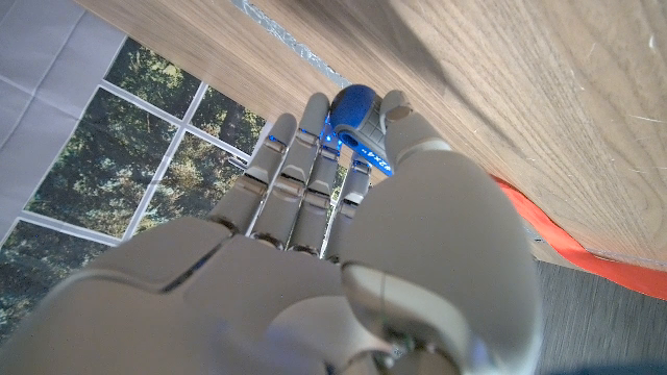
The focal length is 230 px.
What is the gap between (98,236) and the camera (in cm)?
35.0

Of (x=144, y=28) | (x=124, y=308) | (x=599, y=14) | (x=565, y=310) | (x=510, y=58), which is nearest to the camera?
(x=124, y=308)

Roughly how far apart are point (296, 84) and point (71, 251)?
15.55 inches

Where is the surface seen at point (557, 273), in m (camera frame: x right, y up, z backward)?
(1.360, -0.446, -1.437)

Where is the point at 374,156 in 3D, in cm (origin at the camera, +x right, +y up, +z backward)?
(2.1, 2.1, -13.6)

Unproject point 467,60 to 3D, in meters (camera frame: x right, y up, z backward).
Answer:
(0.093, 0.089, -0.166)

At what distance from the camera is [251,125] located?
1.488 ft

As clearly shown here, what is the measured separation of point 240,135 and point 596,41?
0.457 m

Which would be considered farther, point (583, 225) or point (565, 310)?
point (565, 310)

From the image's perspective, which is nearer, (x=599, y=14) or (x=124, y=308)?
(x=124, y=308)

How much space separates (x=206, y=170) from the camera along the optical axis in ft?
1.368

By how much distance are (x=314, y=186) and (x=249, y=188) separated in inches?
1.38

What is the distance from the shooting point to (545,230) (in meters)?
0.394

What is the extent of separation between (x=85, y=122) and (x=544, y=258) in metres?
0.971

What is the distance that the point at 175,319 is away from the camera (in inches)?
1.96

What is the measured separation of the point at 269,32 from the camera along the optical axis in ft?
0.731

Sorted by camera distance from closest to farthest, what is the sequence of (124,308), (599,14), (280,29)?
(124,308)
(599,14)
(280,29)

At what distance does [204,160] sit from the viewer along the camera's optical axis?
416mm

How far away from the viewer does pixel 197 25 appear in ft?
0.850

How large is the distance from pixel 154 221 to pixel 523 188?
21.63 inches

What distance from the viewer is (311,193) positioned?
130mm

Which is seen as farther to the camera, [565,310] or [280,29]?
[565,310]

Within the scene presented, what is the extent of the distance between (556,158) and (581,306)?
1.705 m
